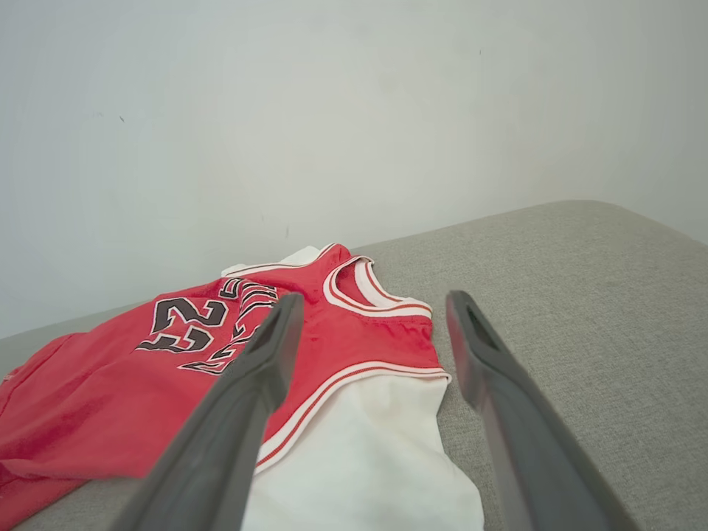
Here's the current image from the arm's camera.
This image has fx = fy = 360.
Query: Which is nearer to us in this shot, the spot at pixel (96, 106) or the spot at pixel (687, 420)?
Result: The spot at pixel (687, 420).
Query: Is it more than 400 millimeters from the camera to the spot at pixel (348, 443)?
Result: No.
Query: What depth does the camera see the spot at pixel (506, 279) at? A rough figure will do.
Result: 321 millimeters.
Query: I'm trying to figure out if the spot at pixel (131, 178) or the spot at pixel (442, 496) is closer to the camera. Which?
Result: The spot at pixel (442, 496).
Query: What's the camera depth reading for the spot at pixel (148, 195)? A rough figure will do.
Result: 645 millimeters.
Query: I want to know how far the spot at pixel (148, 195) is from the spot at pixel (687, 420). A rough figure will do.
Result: 733 millimeters.
